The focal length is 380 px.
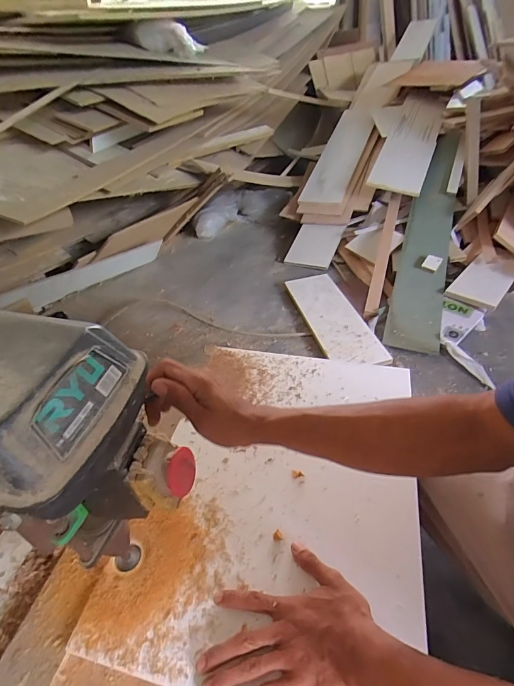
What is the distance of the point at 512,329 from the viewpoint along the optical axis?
110.7cm

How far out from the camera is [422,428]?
39.0cm

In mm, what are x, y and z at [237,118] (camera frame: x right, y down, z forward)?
(-78, -915, 1538)

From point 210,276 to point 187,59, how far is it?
0.756 metres

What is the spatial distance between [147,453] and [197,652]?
0.870ft

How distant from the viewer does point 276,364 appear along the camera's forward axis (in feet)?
2.433

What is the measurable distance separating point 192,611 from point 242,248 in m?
1.417

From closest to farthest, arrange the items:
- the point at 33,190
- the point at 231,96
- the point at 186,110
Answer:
1. the point at 33,190
2. the point at 186,110
3. the point at 231,96

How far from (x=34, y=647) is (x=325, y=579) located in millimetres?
343

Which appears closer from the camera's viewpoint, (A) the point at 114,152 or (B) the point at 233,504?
(B) the point at 233,504

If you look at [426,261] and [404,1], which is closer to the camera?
[426,261]

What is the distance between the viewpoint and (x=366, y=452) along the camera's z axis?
16.03 inches

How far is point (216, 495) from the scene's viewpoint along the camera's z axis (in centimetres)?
54.9

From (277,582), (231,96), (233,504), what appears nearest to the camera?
(277,582)

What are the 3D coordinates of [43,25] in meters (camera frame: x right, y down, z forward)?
(-0.635, -0.944, 1.124)

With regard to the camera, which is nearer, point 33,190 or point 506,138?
point 33,190

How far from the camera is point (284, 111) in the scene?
1705mm

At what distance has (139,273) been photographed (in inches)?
59.25

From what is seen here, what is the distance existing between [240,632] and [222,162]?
1.629 m

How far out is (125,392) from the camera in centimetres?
29.6

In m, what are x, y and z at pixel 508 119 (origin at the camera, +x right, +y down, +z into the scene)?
(0.990, -0.881, 1.489)

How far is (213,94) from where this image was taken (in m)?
1.273

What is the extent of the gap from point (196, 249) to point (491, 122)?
4.164ft
